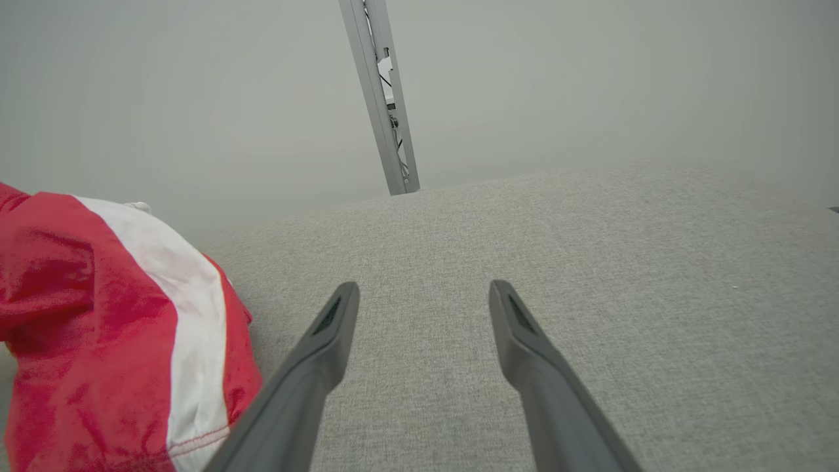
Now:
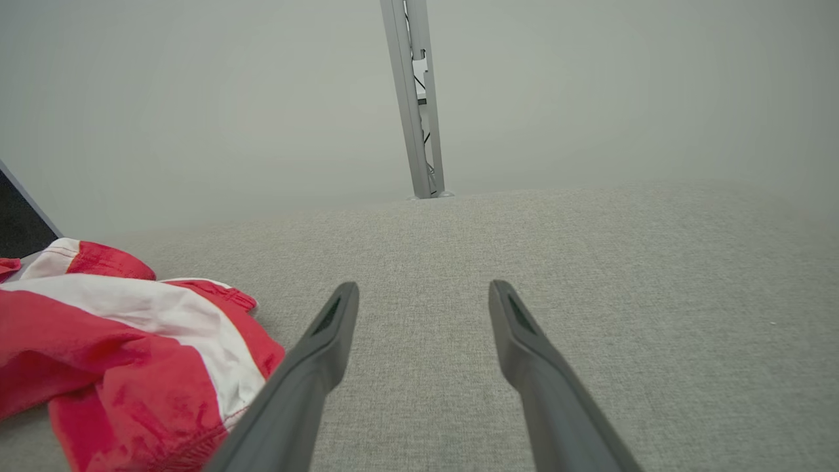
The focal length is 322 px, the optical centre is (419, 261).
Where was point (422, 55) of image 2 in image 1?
[386, 53]
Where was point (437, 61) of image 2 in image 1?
[401, 61]
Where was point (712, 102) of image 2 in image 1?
[674, 83]
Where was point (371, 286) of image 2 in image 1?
[335, 282]
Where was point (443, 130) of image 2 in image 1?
[413, 130]
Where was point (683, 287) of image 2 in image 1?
[645, 259]
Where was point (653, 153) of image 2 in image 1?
[621, 138]
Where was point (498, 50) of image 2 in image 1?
[461, 45]
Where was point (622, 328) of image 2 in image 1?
[584, 302]
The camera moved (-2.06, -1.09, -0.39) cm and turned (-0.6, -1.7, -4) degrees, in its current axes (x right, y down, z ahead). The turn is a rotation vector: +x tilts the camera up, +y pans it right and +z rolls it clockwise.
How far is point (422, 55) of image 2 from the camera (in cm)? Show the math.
In image 1: (386, 53)
Lens distortion: small
With the camera's turn undone = (386, 53) rotated by (0.6, 1.7, 4) degrees = (410, 47)
Disparity in x = 410 - 422 = -12 px
Pixels from centre = 410 - 419 = -9 px
Depth = (focal length * move right - pixels from centre * move ahead) / disparity = (322 * (-2.06) - (-9) * (-0.39)) / (-12) = (-663.32 - 3.51) / (-12) = -666.83 / (-12) = 55.6 cm
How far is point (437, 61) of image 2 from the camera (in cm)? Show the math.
In image 1: (401, 61)
Lens distortion: small
With the camera's turn undone = (401, 61) rotated by (0.6, 1.7, 4) degrees = (425, 56)
Disparity in x = 425 - 437 = -12 px
Pixels from centre = 425 - 419 = 6 px
Depth = (focal length * move right - pixels from centre * move ahead) / disparity = (322 * (-2.06) - 6 * (-0.39)) / (-12) = (-663.32 - (-2.34)) / (-12) = -660.98 / (-12) = 55.1 cm
